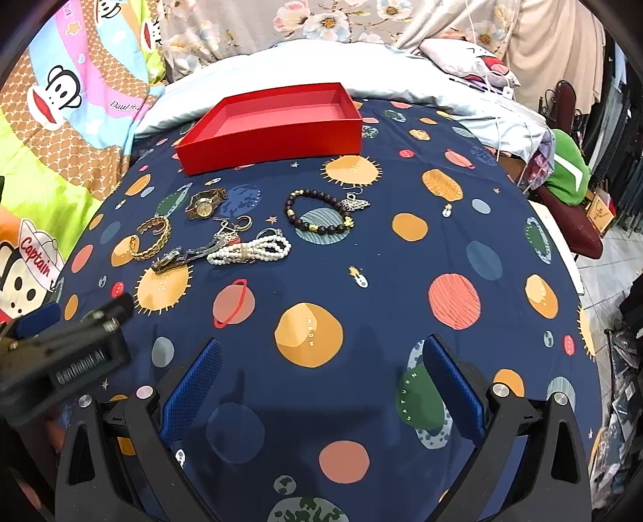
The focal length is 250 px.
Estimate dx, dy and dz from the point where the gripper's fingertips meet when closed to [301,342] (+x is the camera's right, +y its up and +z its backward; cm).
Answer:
(-1.6, -1.3, -3.6)

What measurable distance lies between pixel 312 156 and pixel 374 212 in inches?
4.96

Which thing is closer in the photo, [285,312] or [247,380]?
[247,380]

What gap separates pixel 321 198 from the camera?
24.5cm

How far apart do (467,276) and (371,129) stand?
278 millimetres

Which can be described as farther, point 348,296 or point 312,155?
point 312,155

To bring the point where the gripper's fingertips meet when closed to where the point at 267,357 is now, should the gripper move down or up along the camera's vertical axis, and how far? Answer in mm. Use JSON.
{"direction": "down", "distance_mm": 23}

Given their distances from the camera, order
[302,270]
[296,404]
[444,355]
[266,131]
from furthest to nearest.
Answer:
[266,131]
[302,270]
[296,404]
[444,355]

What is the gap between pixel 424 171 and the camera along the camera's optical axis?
27.2 cm

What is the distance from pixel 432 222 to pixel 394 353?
0.135 metres

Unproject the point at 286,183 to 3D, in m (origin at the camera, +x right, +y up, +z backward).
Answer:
(-0.040, 0.098, -0.265)

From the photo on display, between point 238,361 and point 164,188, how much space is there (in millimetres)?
279

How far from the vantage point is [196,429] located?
0.423ft

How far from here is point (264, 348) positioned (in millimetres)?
164

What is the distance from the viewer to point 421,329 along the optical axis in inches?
6.49

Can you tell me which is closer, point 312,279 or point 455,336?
point 455,336

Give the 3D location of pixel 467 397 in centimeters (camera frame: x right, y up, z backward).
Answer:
(4.9, -4.3, -6.6)

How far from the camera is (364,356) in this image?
6.18 inches

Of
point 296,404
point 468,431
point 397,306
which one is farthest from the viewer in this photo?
point 397,306

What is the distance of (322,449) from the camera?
124mm

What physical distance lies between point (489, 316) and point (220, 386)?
8.23 inches

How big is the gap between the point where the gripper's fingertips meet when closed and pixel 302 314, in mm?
51

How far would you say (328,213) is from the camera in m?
0.235

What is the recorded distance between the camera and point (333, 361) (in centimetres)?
15.7

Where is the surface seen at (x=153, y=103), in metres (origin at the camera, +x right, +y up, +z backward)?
(-0.543, 0.536, -0.519)

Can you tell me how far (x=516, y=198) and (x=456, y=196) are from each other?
10.8 cm

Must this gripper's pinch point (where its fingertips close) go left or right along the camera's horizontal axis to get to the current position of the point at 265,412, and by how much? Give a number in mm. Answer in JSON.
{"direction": "left", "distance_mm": 38}
